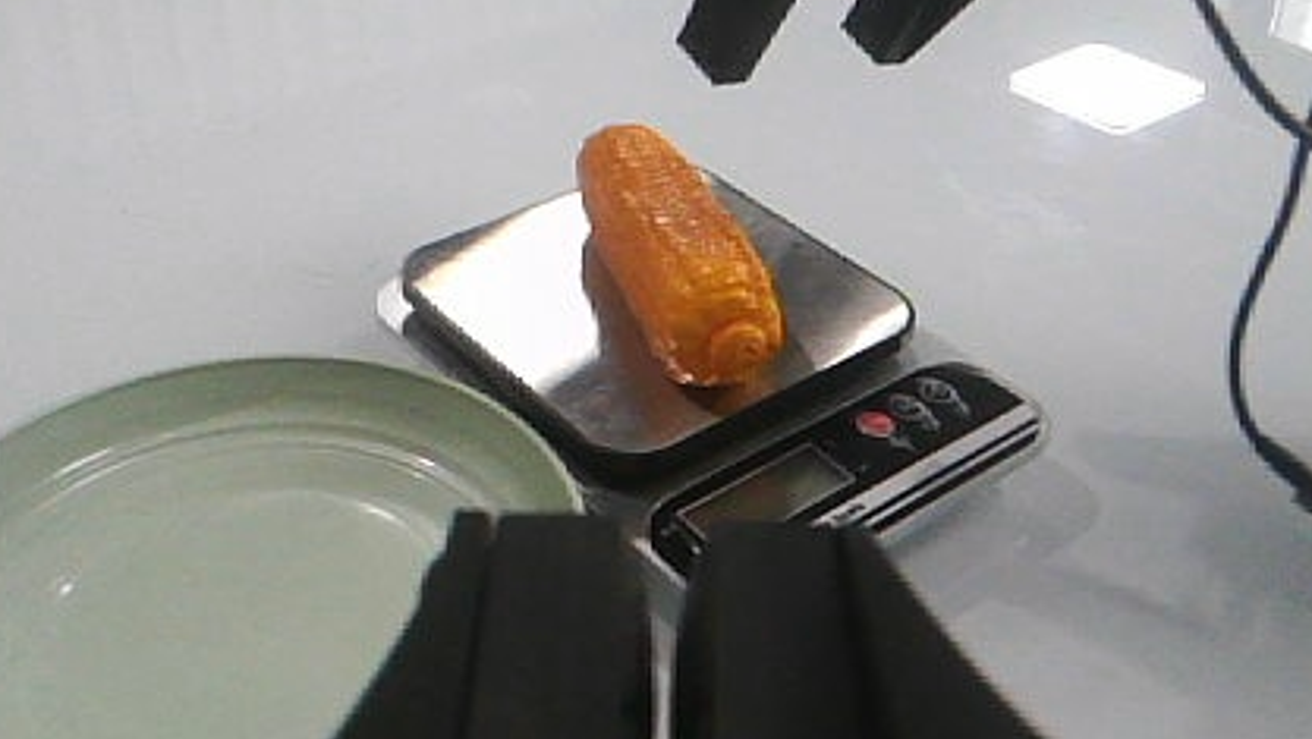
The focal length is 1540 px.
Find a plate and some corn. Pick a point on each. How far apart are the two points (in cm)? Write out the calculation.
Plate: pixel (127, 592), depth ≈ 44.1 cm
Corn: pixel (678, 253), depth ≈ 47.6 cm
Difference in the image plane ≈ 18.4 cm
Depth difference = 47.6 - 44.1 = 3.5 cm
Total distance = sqrt(difference in the image plane^2 + depth difference^2) = sqrt(18.4^2 + 3.5^2) = 18.7 cm
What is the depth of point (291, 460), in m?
0.490
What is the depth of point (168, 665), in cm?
41.9
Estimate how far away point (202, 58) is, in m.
0.757
